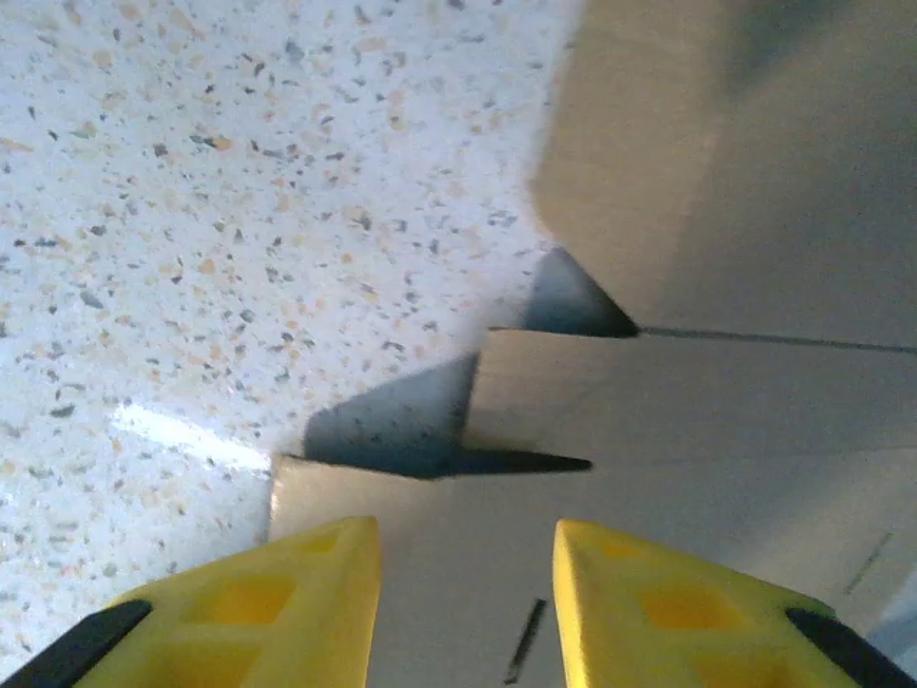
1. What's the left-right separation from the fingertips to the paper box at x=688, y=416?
7.6 centimeters right
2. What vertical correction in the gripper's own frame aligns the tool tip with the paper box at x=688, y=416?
3.6 centimeters down
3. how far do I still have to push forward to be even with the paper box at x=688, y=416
9.2 centimeters
